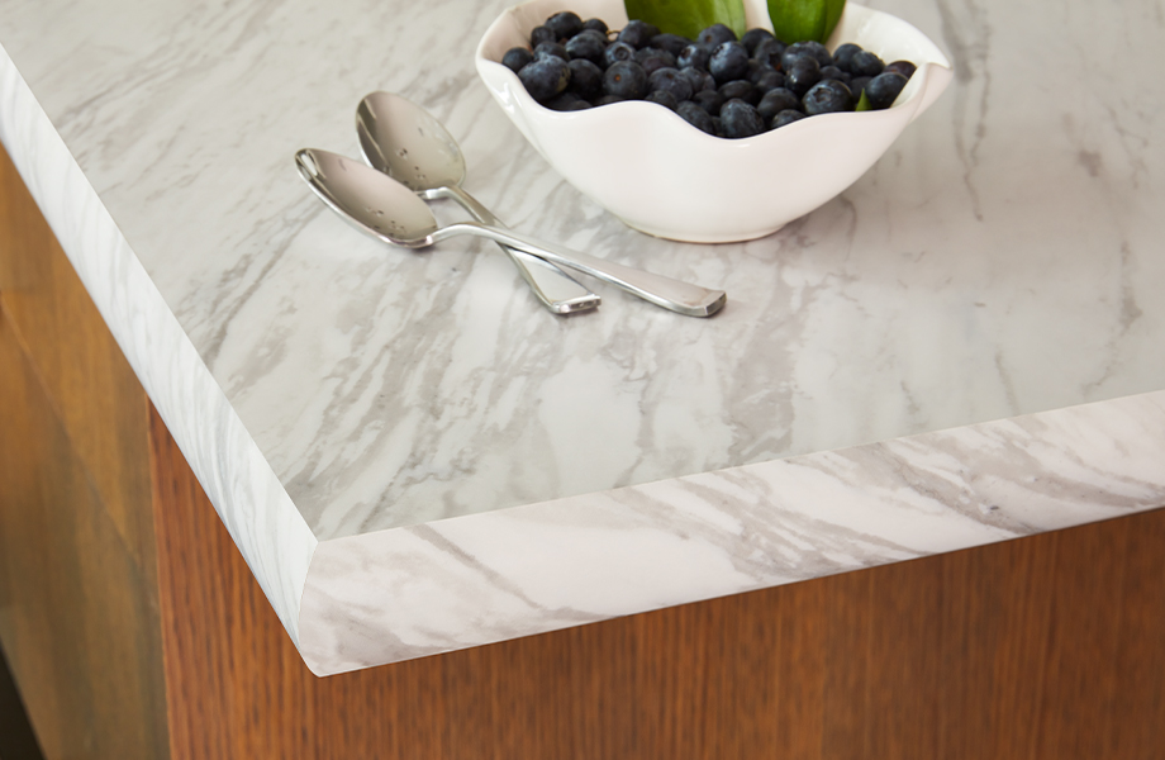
i need the depth for the pile of blueberries located at (699, 75)
(in inches) Just the number. 23.8
Which has the lower depth value, the spot at (365, 318) or the spot at (966, 652)? spot at (365, 318)
At what distance from the camera does the metal spoon located at (421, 232) appear? (in inches) Just the number. 24.0
Need depth of the spoon handle located at (604, 270) from the camera. (in inches) Just the number. 22.6
Looking at this photo, what's the depth of the spot at (395, 146)? (in inches) Just the number. 26.1
The spoon handle located at (604, 270) is how far from the metal spoon located at (421, 232)? (in inches) Just the number. 3.2
Depth to the spot at (938, 215), please. (in inches) Just the number. 24.9
